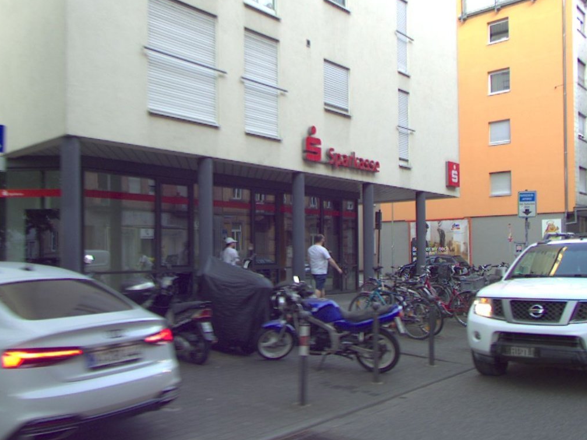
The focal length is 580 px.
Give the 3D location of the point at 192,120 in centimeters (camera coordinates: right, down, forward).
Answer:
(-203, -191, 1144)

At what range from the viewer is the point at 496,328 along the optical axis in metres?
7.10

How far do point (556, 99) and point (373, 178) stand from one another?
64.7 ft

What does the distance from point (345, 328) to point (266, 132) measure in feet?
20.9

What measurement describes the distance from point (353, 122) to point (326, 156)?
1.62 m

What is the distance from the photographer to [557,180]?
3199cm

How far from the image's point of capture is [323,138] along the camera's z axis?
14944 millimetres

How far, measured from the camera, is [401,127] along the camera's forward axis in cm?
1813

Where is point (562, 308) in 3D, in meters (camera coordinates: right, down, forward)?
(2.93, 0.95, 6.79)

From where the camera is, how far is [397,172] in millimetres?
17769

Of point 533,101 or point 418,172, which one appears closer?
point 418,172

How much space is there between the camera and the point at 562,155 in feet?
105

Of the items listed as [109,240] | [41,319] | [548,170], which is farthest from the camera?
[548,170]

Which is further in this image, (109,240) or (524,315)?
(109,240)

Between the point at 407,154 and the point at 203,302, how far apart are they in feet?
39.9

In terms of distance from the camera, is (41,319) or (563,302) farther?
(563,302)

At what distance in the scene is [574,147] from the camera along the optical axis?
3162 cm

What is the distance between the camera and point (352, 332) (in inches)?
305

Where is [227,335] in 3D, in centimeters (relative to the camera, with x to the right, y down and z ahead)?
(-97, 162, 830)

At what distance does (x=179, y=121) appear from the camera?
11.2 meters

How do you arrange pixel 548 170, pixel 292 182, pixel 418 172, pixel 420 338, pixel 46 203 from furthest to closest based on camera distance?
pixel 548 170, pixel 418 172, pixel 292 182, pixel 46 203, pixel 420 338

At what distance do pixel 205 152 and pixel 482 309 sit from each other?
20.8ft

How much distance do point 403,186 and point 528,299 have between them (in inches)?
460
